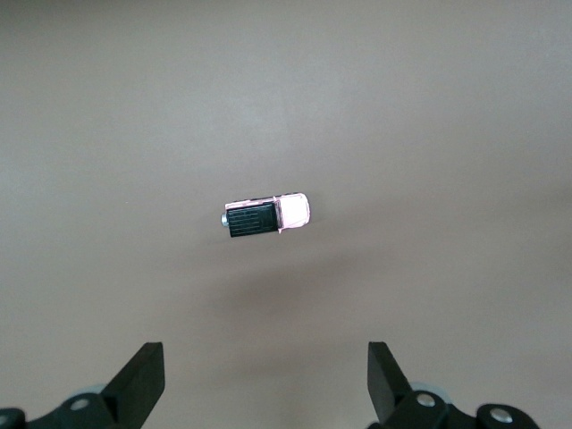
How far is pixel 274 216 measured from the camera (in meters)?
0.50

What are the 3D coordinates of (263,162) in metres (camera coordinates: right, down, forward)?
(-0.040, -0.087, 0.538)

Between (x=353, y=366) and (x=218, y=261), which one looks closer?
(x=218, y=261)

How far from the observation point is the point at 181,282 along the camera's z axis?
1.845 feet

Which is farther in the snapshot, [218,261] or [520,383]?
[520,383]

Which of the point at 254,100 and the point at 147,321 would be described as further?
the point at 147,321

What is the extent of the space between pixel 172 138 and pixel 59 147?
17.1 centimetres

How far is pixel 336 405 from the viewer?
60.8 cm

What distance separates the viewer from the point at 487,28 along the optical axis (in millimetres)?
519

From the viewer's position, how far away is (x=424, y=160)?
546mm

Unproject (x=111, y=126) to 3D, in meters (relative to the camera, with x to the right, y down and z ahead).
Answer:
(-0.268, -0.139, 0.519)

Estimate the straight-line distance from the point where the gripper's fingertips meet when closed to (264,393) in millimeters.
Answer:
498

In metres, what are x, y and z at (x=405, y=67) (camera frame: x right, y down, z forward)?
(0.177, -0.229, 0.523)

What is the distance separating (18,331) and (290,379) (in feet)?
1.50

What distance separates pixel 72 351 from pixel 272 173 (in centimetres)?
44.5

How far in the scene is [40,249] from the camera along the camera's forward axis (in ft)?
1.79

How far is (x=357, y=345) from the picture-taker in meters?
0.59

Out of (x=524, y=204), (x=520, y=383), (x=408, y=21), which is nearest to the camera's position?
(x=408, y=21)

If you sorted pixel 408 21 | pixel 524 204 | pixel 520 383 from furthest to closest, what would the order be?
pixel 520 383 → pixel 524 204 → pixel 408 21

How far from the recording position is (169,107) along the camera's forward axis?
0.52m

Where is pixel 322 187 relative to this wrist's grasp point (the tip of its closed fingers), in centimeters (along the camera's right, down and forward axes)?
(6.3, -11.1, 38.3)

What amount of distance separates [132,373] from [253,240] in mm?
434

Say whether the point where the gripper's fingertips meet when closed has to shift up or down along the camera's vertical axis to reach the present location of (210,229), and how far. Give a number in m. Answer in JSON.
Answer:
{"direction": "up", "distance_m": 0.045}

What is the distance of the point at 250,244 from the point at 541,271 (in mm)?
493

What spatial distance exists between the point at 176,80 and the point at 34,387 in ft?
1.83

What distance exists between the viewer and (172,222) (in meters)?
0.55

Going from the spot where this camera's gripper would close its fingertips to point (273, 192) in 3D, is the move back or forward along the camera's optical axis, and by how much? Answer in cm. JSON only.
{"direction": "forward", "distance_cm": 38.2}
